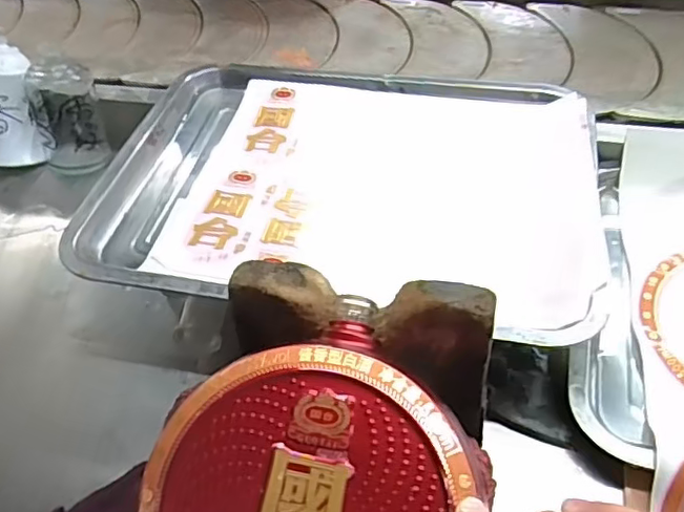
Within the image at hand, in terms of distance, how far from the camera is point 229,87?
540mm

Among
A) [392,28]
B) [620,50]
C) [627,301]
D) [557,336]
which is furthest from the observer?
[392,28]

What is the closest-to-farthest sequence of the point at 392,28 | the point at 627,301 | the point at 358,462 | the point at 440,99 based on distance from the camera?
the point at 358,462, the point at 627,301, the point at 440,99, the point at 392,28

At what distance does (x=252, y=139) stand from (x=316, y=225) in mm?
115

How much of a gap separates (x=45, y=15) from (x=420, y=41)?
44.2 cm

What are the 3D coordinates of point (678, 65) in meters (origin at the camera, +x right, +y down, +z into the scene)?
(0.309, -0.175, 0.562)

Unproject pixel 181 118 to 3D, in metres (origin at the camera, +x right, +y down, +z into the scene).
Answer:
(-0.136, -0.117, 0.515)

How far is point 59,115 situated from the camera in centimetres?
54.6

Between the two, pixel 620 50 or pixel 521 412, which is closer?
pixel 521 412

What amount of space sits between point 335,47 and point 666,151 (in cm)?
32.8

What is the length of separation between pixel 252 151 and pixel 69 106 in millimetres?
188

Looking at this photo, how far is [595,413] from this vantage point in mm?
356

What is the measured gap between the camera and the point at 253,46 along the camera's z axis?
2.078ft

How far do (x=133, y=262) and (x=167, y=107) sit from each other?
0.513 ft

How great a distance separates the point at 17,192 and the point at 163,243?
257 mm

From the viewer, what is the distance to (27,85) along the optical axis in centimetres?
53.3

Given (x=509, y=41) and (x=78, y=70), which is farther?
(x=509, y=41)

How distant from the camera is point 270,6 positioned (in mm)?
679

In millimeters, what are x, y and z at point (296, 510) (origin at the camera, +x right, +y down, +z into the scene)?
(-17, 96, 229)

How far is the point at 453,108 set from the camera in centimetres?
49.8

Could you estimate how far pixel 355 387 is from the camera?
24.4 cm

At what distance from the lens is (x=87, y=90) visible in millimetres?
543

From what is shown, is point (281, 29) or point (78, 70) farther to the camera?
point (281, 29)
